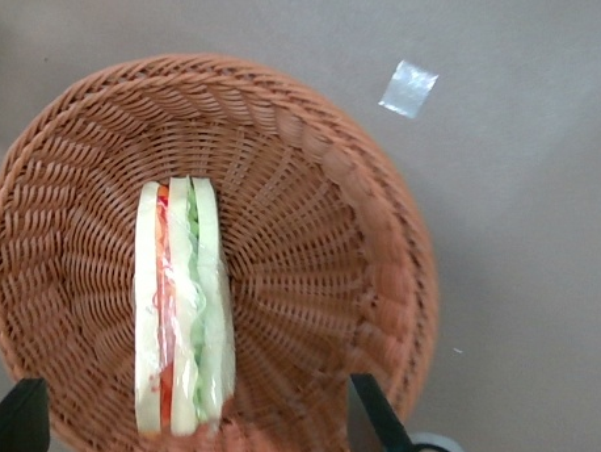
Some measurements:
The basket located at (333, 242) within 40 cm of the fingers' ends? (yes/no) Yes.
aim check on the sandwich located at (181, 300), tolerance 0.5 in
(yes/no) No.
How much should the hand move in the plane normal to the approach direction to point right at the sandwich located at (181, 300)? 1.5 cm left / 2.4 cm down.
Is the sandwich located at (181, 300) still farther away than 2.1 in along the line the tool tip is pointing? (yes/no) Yes.
